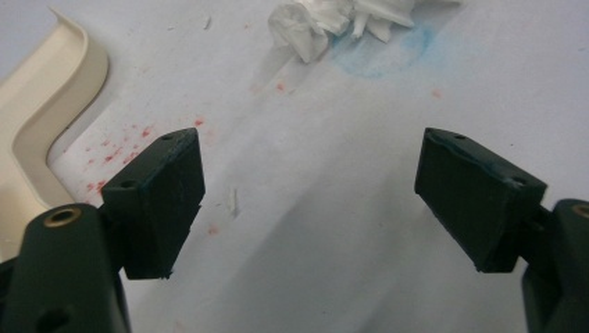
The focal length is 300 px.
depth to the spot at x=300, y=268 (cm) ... 11.2
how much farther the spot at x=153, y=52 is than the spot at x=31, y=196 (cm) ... 3.0
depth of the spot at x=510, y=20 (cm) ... 13.0
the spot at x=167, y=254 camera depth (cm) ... 7.9
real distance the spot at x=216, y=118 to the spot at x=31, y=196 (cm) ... 10.9
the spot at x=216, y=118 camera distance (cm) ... 15.3
